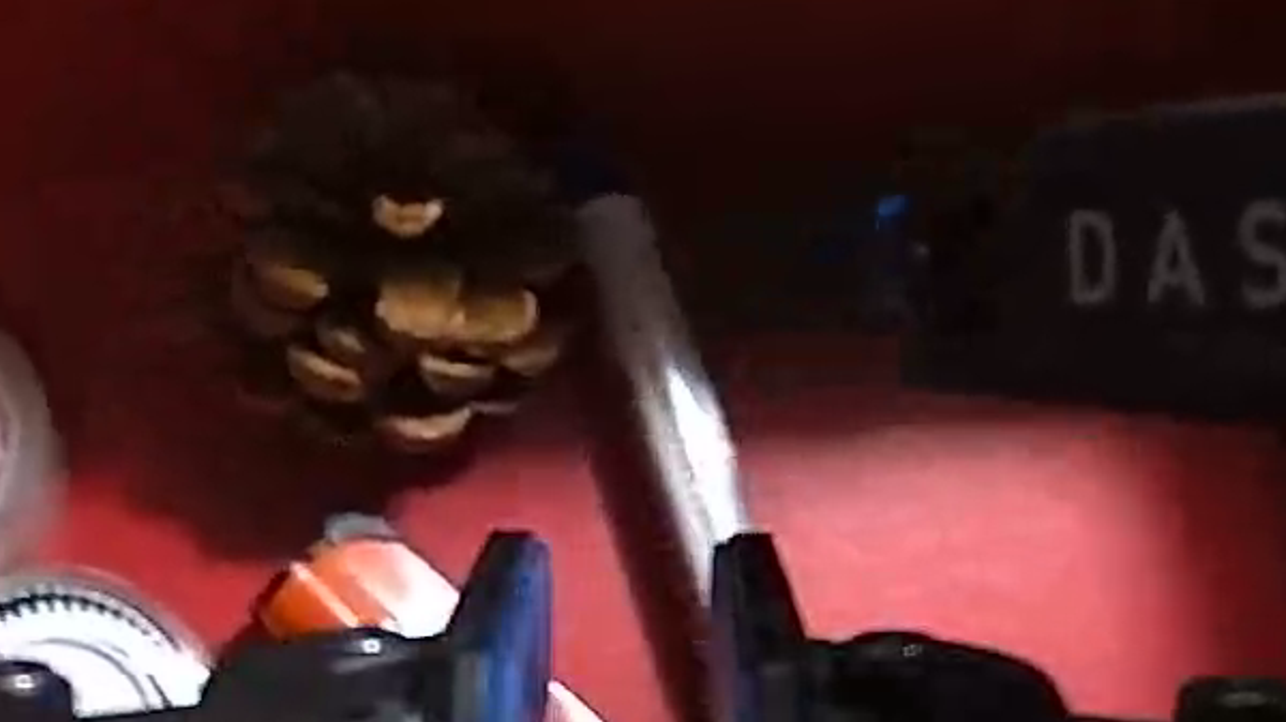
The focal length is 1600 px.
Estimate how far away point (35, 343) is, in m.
0.21
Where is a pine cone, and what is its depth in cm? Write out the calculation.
Pixel: (401, 277)
Endpoints: (401, 80), (401, 450)
Apparent size = 450 − 80 = 370 px
Physical size ≈ 4.6 cm
Distance = focal length × physical size ÷ apparent size = 1600 × 4.6 ÷ 370 = 19.9 cm
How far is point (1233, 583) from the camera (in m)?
0.23
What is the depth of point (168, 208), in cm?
21.8
